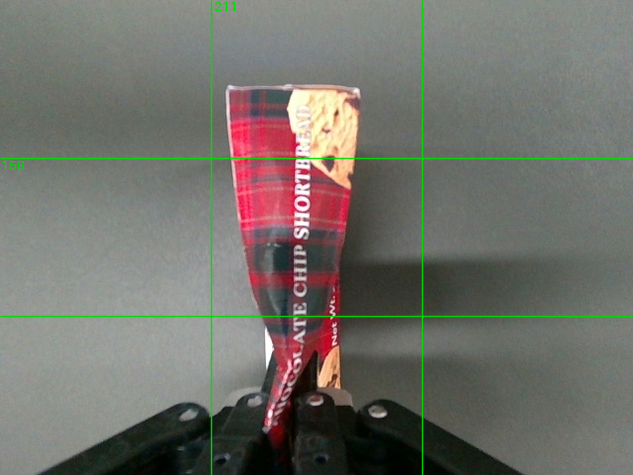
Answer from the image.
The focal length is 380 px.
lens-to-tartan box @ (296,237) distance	10.5 cm
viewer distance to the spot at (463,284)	20.1 cm
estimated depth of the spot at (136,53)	20.8 cm
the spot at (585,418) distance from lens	19.7 cm
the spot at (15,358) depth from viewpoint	20.8 cm
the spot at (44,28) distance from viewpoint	21.0 cm
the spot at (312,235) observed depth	10.6 cm
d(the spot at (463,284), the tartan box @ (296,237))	12.8 cm
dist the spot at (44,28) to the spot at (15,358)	18.1 cm
